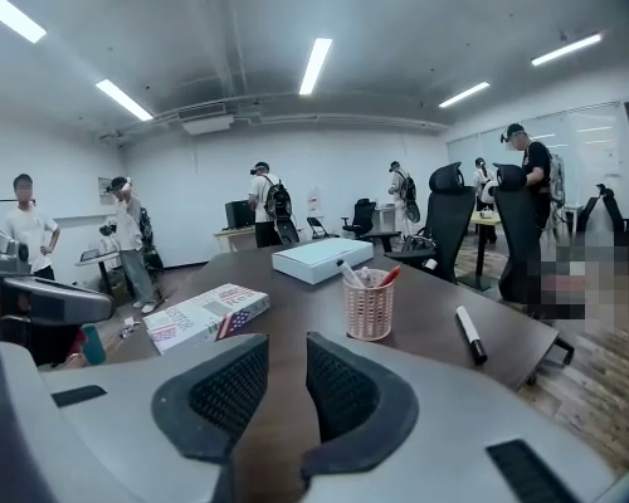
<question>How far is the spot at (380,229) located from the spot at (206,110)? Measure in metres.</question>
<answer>4.11</answer>
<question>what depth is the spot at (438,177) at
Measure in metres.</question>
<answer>1.06</answer>
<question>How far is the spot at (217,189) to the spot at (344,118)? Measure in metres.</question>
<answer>3.07</answer>
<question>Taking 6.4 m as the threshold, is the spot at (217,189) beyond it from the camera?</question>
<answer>no</answer>
